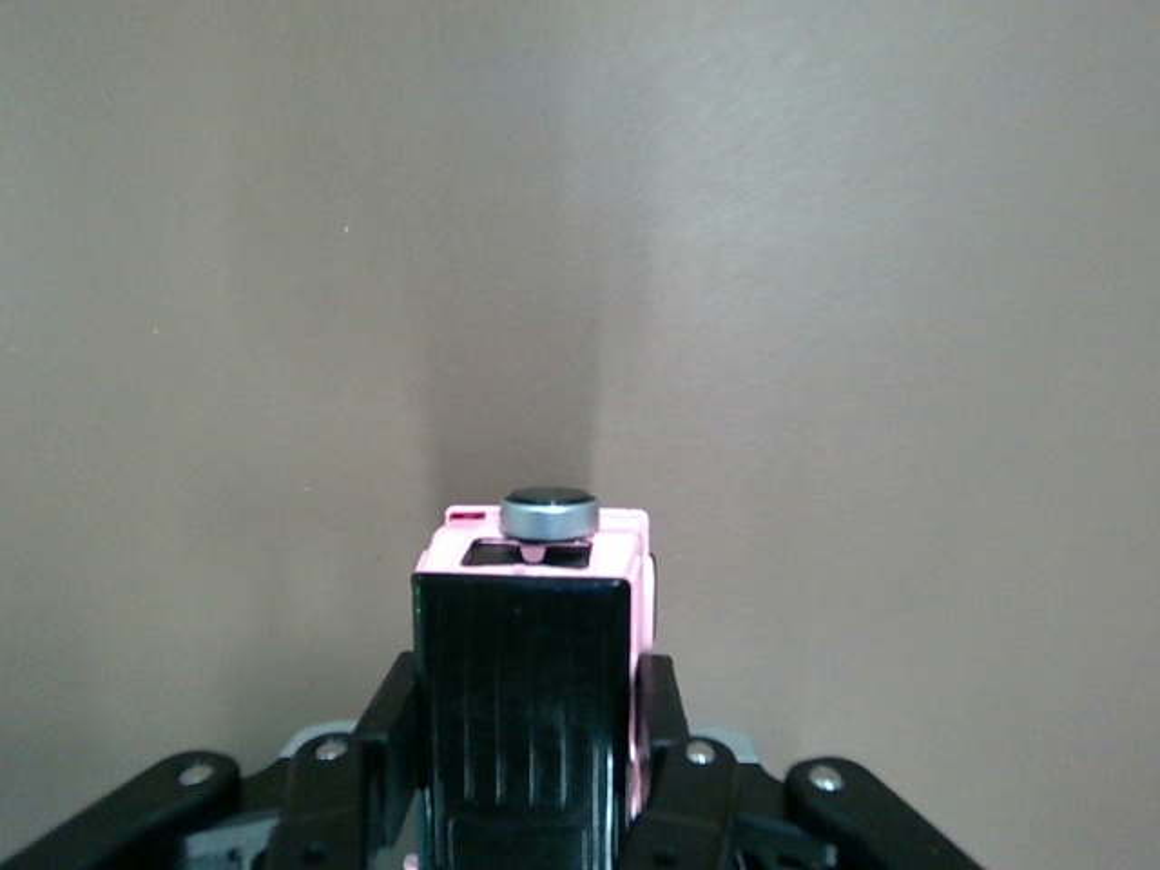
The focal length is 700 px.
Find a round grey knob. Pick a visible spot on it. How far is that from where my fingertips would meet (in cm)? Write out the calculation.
Where the fingertips would meet: pixel (538, 693), depth ≈ 16.4 cm
Round grey knob: pixel (537, 512), depth ≈ 14.3 cm
Forward = object depth − fingertip depth = 14.3 − 16.4 = -2.1 cm
Right of the fingertips ≈ 0.1 cm
Down from the fingertips ≈ -4.5 cm
Total distance = √(forward² + right² + down²) = √((-2.1)² + 0.1² + (-4.5)²) = 5.0 cm
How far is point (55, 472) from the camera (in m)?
0.234
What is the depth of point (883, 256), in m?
0.235
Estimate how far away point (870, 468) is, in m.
0.239
